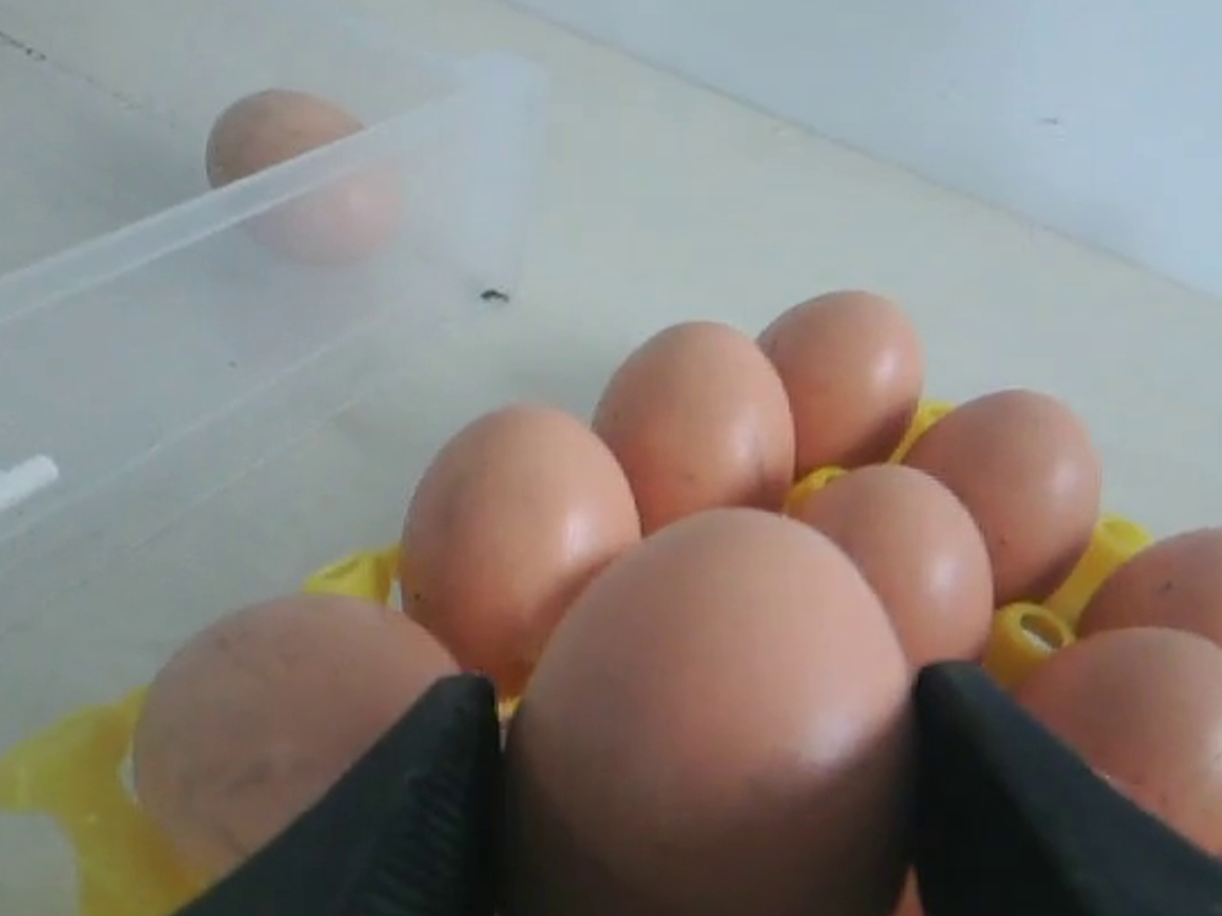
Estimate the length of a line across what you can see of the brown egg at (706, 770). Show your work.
Actual size ~ 3.8 cm
Edge pixels: (506, 767), (912, 774)
Apparent size = sqrt((912 - 506)**2 + (774 - 767)**2) = 406 px
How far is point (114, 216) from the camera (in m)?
0.318
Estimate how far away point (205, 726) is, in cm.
14.2
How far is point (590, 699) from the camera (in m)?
0.100
